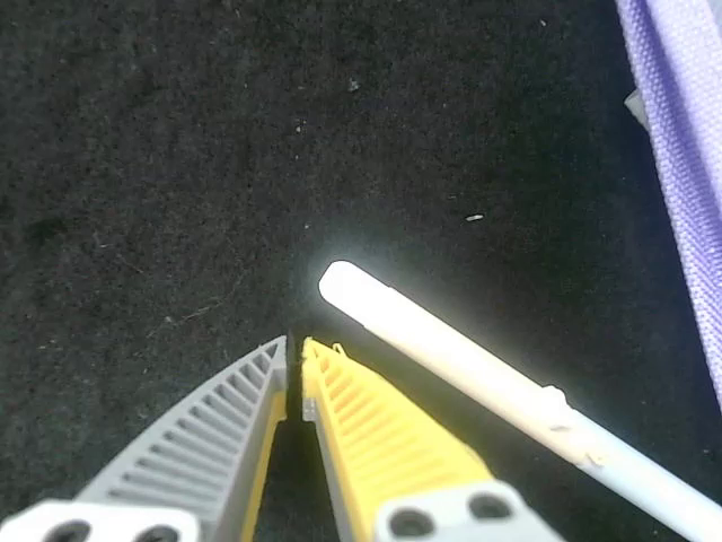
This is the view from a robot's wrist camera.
### The spot at (643, 200) — depth?
Around 149 millimeters.

### Range to the spot at (168, 361)?
It's 136 millimeters away.

### What distance is the spot at (557, 137) from the camera at?
148 millimeters from the camera.

